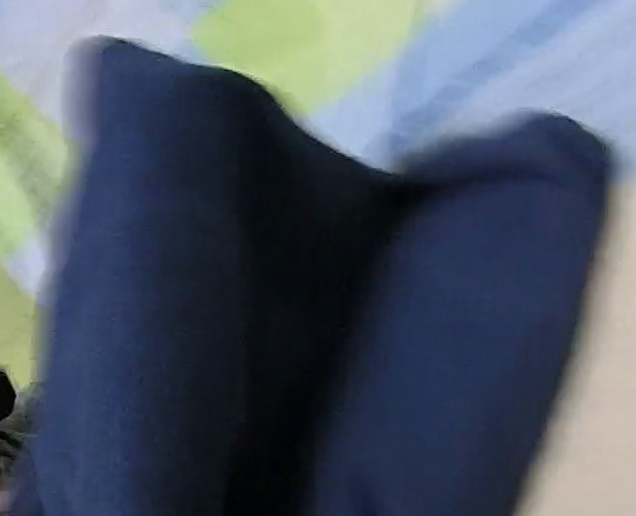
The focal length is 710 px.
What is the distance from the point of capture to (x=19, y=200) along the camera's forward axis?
65.3cm

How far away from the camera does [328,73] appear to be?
42.1 centimetres

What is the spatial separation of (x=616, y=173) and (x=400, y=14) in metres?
0.232

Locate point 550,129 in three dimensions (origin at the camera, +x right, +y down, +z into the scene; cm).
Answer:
(5.6, -3.2, 16.6)

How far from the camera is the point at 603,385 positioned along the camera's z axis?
0.432 ft

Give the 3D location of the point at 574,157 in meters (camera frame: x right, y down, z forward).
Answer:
(0.060, -0.024, 0.160)

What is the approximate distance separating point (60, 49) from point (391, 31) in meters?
0.315

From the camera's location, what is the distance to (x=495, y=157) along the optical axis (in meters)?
0.173

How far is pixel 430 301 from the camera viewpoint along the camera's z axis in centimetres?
16.6

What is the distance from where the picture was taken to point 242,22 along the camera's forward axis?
0.475 metres

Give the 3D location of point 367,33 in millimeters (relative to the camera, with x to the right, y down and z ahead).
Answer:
(31, -125, 390)

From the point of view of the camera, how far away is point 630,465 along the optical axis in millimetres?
116

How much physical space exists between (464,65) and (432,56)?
1.40 inches

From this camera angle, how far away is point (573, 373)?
0.140 metres

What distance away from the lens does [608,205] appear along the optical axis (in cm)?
15.6
